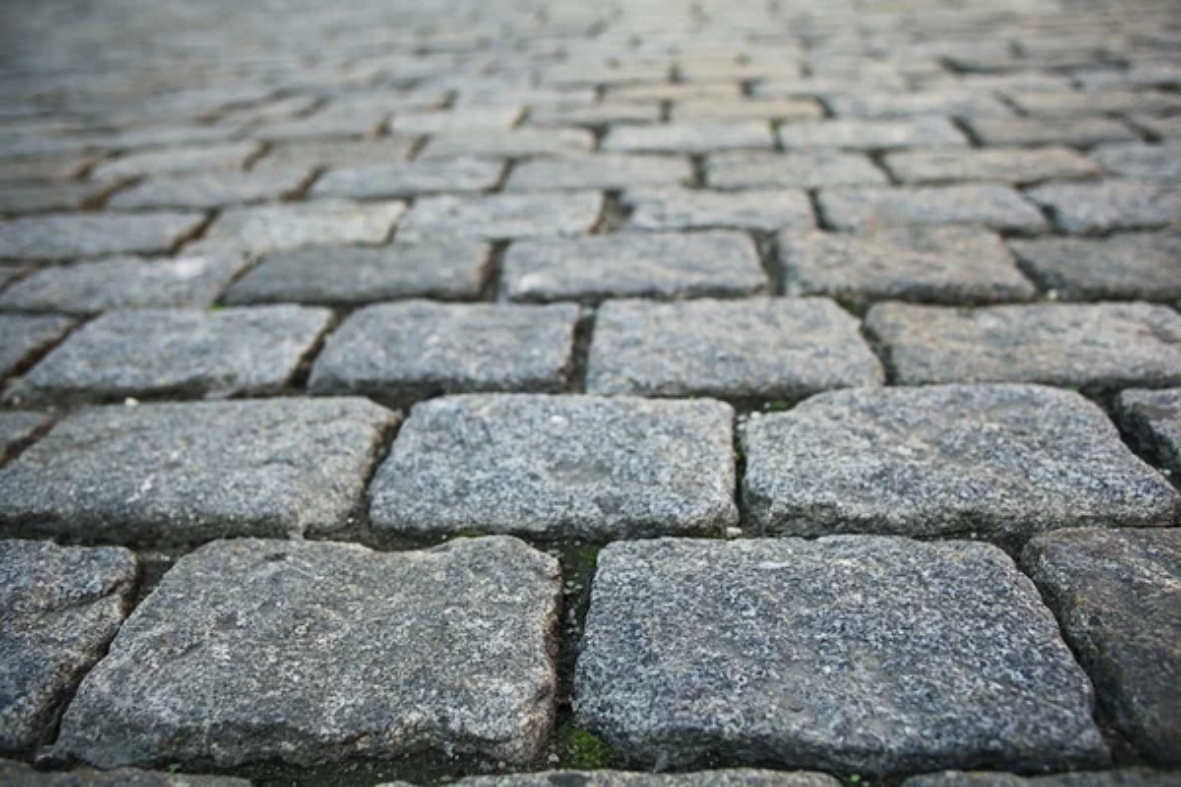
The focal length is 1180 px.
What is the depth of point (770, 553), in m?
0.53
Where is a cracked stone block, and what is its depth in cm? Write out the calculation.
Position in the image: (827, 658)
Endpoints: (583, 638), (1087, 681)
Size in pixels = sqrt((1087 - 583)^2 + (681 - 638)^2) = 506 px
Actual size ≈ 20.0 cm
Distance = focal length * actual size / size in pixels = 1180 * 20.0 / 506 = 46.6 cm
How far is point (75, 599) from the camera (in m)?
0.53
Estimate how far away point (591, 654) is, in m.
0.48
